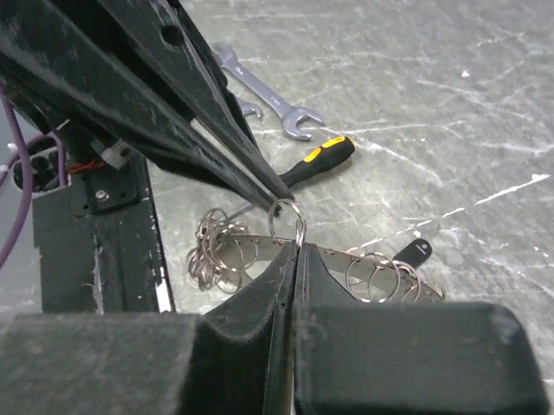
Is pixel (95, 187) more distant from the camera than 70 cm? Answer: No.
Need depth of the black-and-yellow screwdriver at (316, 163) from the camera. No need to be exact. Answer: 42 cm.
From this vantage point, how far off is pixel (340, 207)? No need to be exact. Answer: 41 cm.
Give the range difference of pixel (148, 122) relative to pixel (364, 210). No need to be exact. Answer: -26 cm.
